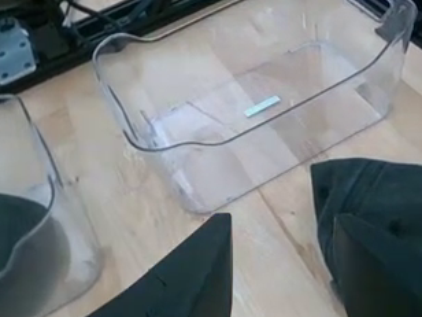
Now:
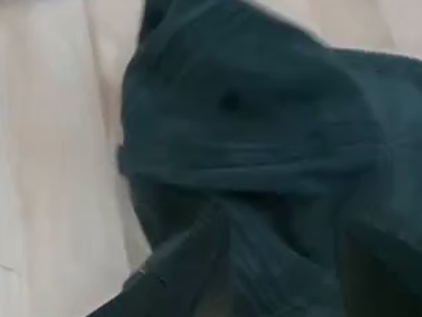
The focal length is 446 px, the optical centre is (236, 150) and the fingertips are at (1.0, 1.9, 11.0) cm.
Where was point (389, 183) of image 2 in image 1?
out of view
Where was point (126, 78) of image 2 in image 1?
[321, 236]
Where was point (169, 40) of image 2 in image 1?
[343, 201]
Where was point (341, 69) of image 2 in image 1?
out of view
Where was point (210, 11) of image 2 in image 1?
[362, 174]
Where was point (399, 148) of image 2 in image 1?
out of view
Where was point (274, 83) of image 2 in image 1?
[421, 206]
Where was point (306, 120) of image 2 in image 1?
out of view
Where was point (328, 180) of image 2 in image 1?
out of view
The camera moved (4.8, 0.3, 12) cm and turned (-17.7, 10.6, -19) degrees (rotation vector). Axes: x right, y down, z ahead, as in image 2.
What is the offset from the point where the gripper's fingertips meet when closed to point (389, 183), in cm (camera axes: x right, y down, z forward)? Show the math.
Match in image 1: out of view, so can't triangulate
Depth ~ 20.0 cm
Right of the camera = (x - centre x) * depth / focal length = (389 - 236) * 20.0 / 446 = 6.9 cm
Down from the camera = (y - centre y) * depth / focal length = (183 - 150) * 20.0 / 446 = 1.5 cm
Offset = (right, down, depth) - fingertips = (6.9, 1.5, 20.0) - (1.0, 1.9, 11.0) = (5.9, -0.4, 9.0) cm
Between the fingers? no
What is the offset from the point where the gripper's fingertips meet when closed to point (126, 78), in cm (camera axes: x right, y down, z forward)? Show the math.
Match in image 1: (321, 236)
Lens distortion: small
With the camera's turn undone = (321, 236) rotated by (17.7, -10.6, 19) degrees = (229, 108)
Parallax in x = 229 - 126 = 103 px
Pixels from centre = 229 - 236 = -7 px
Depth = (focal length * move right - pixels from centre * move ahead) / parallax = (446 * 4.8 - (-7) * 12) / 103 = (2140.8 - (-84)) / 103 = 2224.8 / 103 = 21.6 cm
Right of the camera = (x - centre x) * depth / focal length = (126 - 236) * 21.6 / 446 = -5.3 cm
Down from the camera = (y - centre y) * depth / focal length = (78 - 150) * 21.6 / 446 = -3.5 cm
Offset = (right, down, depth) - fingertips = (-5.3, -3.5, 21.6) - (1.0, 1.9, 11.0) = (-6.3, -5.4, 10.6) cm
Between the fingers? no
